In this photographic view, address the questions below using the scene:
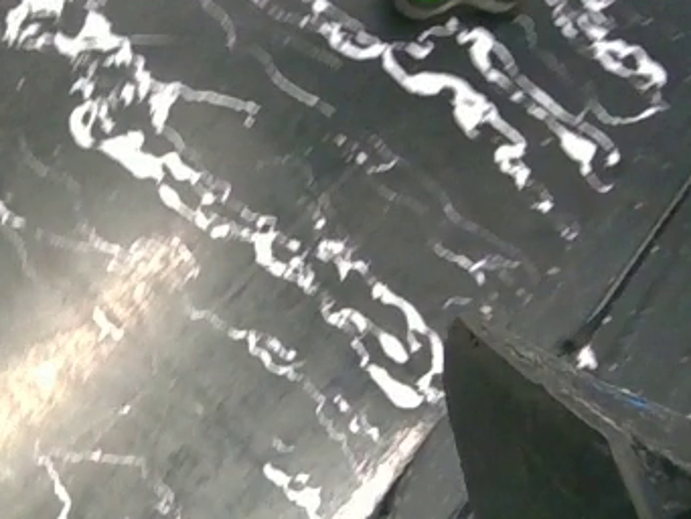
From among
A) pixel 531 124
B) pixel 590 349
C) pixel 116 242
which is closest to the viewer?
pixel 116 242

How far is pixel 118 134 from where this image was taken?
15.55 inches

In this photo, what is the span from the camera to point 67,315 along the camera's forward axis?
353mm

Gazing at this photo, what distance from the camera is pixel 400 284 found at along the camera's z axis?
0.415 m

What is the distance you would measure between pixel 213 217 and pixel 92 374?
9.2 cm

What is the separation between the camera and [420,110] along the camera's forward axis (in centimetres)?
46.1

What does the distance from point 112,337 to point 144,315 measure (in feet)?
0.056

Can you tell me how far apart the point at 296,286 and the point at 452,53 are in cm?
17.1

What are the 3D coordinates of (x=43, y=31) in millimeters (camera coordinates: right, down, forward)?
(-146, -110, 403)

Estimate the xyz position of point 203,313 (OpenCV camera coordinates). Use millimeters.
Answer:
(-62, 23, 375)

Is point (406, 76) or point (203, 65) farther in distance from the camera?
point (406, 76)

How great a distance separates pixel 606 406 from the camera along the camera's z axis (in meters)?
0.107

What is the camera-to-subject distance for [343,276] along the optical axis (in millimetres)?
406

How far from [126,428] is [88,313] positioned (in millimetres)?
51

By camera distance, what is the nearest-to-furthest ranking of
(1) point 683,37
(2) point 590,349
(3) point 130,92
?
1. (3) point 130,92
2. (2) point 590,349
3. (1) point 683,37

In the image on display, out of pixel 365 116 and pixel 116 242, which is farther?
pixel 365 116

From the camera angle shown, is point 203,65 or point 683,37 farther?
point 683,37

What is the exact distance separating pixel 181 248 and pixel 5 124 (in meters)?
0.099

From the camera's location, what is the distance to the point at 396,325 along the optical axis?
1.331 ft

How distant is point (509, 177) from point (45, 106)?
233 mm

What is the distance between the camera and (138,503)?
335 millimetres

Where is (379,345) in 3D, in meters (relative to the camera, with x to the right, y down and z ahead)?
(0.013, 0.038, 0.399)

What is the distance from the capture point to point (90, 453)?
336mm
